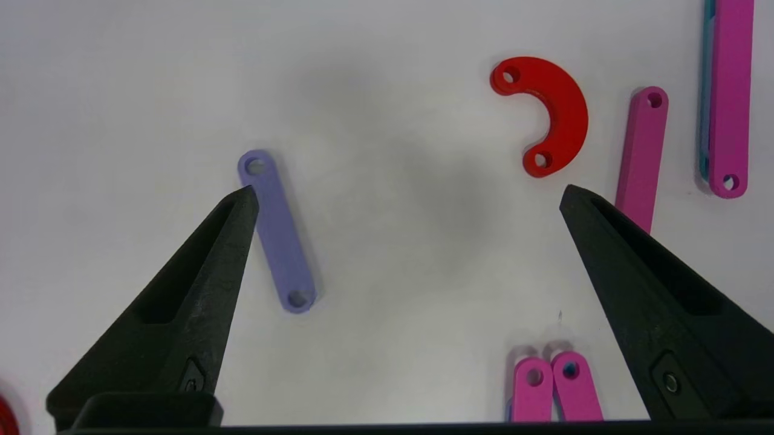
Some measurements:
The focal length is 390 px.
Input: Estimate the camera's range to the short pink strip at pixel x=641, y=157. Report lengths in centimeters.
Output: 21.8 cm
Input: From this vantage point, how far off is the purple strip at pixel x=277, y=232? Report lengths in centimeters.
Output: 20.1 cm
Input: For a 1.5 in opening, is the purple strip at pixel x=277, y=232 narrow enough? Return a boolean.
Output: True
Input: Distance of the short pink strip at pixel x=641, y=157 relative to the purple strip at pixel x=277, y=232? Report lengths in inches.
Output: 8.1 in
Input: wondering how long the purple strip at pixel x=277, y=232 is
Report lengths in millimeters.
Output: 88 mm
